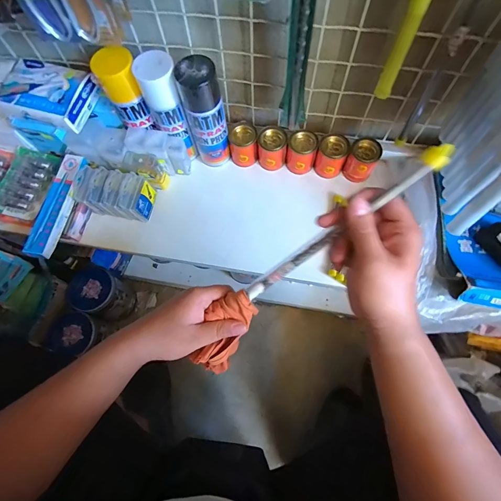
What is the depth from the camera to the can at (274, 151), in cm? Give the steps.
Edge pixels: (272, 126), (272, 171)
Real size across the line of sight ≈ 8.8 cm
Size in the image = 171 - 126 = 45 px
Focal length ≈ 300 px
Distance from the camera = focal length × real size / size in the image = 300 × 8.8 / 45 = 58.7 cm
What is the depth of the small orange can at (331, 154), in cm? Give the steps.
Edge pixels: (338, 134), (326, 178)
Real size across the line of sight ≈ 8.9 cm
Size in the image = √((338 - 326)² + (178 - 134)²) = 46 px
Distance from the camera = focal length × real size / size in the image = 300 × 8.9 / 46 = 58.0 cm
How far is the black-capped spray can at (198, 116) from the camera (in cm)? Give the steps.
Edge pixels: (190, 54), (215, 166)
Real size across the line of sight ≈ 20.3 cm
Size in the image = √((215 - 190)² + (166 - 54)²) = 115 px
Distance from the camera = focal length × real size / size in the image = 300 × 20.3 / 115 = 53.0 cm
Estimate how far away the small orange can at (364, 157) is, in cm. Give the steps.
Edge pixels: (371, 138), (354, 182)
Real size across the line of sight ≈ 8.9 cm
Size in the image = √((371 - 354)² + (182 - 138)²) = 47 px
Distance from the camera = focal length × real size / size in the image = 300 × 8.9 / 47 = 56.8 cm
